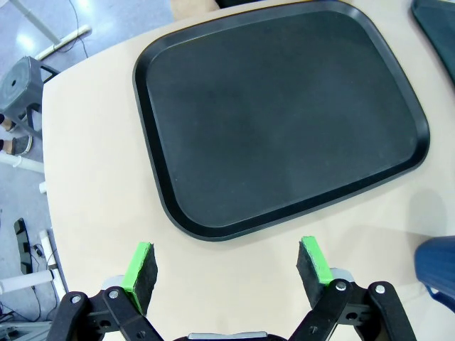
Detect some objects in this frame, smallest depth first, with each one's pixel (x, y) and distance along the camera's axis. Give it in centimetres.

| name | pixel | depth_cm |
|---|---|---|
| black tray | [254, 120] | 28.1 |
| gray plastic stool | [21, 88] | 89.1 |
| gray shoe | [21, 145] | 125.3 |

